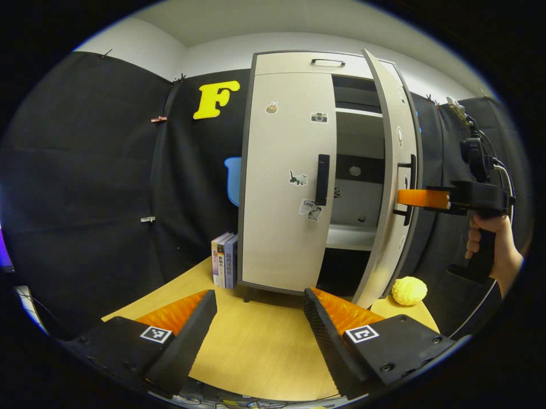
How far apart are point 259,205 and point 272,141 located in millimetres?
214

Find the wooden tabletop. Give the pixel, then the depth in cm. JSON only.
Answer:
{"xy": [249, 335], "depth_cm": 43.4}

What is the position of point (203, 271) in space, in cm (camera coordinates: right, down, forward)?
(-35.4, 39.5, 83.6)

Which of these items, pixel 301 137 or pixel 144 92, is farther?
pixel 144 92

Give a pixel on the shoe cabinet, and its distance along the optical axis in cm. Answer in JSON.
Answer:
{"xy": [294, 170], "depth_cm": 49.0}

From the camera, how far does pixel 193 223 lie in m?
1.03

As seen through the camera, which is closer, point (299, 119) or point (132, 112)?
point (299, 119)

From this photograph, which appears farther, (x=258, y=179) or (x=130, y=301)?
(x=130, y=301)

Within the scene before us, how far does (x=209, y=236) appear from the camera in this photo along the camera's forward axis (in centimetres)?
103.8

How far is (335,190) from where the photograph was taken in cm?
77.1

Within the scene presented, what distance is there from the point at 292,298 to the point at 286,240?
358mm

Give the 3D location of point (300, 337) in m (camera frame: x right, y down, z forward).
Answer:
(0.098, 0.481, 0.428)

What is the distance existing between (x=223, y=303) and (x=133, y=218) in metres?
0.76

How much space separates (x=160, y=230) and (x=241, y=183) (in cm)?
82.8

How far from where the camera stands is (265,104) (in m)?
0.48

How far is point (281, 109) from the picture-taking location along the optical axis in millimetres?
471

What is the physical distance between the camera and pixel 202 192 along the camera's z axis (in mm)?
991

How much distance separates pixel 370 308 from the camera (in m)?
0.55

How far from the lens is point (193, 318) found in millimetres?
87
